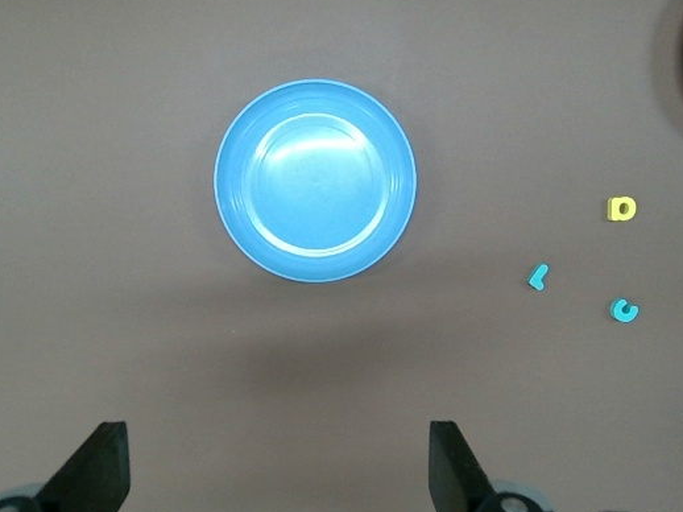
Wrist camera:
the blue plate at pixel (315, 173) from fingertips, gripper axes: 1.3 cm to the right; 9.7 cm up; 36.0 cm forward
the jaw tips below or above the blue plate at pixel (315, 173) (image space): below
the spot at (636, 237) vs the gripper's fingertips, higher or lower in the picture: higher
